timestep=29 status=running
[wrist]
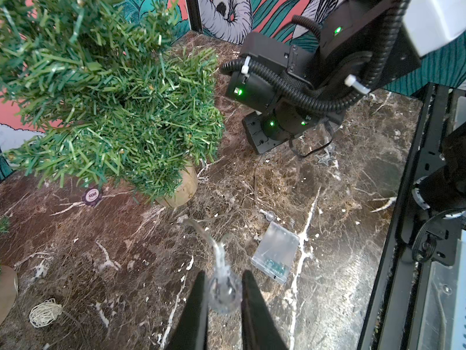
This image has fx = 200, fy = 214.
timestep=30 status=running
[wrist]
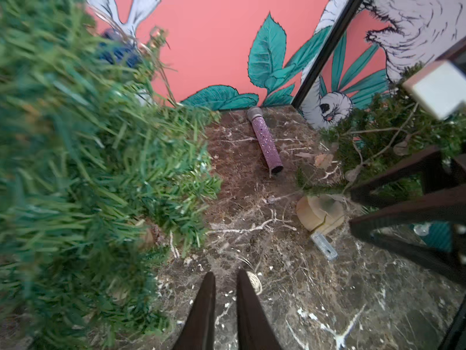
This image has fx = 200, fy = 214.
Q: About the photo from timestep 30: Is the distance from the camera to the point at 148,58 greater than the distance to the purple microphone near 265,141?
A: No
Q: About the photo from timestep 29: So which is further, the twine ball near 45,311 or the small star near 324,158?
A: The small star
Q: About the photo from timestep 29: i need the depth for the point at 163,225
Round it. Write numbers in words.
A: Fourteen inches
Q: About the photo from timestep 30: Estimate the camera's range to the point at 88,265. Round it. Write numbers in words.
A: Five inches
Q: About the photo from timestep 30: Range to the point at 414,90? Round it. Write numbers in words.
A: Five inches
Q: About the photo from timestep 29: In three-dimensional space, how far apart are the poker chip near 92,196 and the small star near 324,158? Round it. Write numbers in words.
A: Nineteen inches
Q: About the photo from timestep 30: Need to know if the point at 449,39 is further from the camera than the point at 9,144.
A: Yes
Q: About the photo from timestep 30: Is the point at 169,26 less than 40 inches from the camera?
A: Yes
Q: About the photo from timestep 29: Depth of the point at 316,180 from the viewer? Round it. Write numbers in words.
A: Fifteen inches
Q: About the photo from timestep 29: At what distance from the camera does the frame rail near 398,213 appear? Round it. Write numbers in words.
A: Fourteen inches
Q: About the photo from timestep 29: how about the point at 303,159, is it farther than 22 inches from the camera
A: No
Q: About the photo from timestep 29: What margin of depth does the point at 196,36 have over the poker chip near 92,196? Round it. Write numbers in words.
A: Eleven inches
